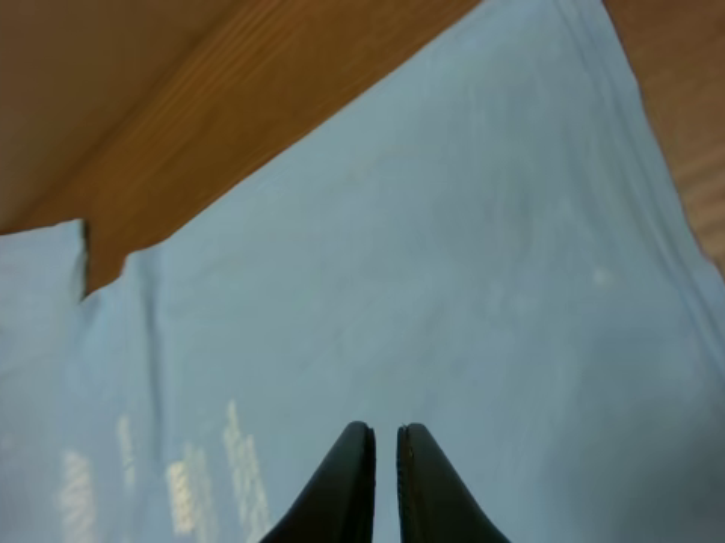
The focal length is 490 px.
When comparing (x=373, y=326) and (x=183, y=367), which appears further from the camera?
(x=183, y=367)

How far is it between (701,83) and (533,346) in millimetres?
117

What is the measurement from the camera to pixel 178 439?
32.0cm

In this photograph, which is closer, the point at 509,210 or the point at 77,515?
the point at 509,210

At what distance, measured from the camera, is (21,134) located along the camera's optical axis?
0.410m

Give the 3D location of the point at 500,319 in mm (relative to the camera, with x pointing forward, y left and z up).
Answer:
(207, -59, -20)

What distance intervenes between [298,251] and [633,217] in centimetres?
17.2

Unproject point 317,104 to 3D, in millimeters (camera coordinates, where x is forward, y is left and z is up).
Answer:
(289, 26, 98)

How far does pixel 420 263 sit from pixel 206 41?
0.846 ft

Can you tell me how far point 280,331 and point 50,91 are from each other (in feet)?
0.895

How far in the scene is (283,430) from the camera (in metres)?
0.270

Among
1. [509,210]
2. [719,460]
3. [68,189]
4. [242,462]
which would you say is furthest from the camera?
[68,189]

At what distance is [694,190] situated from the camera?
17.2 cm

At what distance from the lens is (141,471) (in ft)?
1.109

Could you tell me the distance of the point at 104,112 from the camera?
0.412 meters

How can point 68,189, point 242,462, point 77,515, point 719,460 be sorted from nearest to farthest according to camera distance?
point 719,460
point 242,462
point 77,515
point 68,189

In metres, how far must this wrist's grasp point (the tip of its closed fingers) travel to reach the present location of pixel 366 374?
0.150

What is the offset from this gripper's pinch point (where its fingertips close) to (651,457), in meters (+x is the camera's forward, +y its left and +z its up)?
(0.074, -0.099, -0.032)

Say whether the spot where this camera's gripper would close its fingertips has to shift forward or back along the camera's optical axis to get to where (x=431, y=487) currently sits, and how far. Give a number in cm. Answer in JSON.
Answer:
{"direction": "back", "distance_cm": 3.0}

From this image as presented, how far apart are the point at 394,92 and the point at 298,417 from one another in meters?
0.180

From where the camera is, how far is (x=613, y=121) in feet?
0.627

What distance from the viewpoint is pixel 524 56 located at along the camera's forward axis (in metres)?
0.217

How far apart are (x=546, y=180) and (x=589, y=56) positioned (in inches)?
2.15

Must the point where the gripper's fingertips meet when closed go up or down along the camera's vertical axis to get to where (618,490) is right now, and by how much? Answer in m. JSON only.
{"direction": "down", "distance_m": 0.045}

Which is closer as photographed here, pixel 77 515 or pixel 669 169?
pixel 669 169

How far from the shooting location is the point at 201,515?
0.976 ft

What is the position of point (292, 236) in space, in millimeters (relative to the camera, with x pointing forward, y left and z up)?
(287, 40, 21)
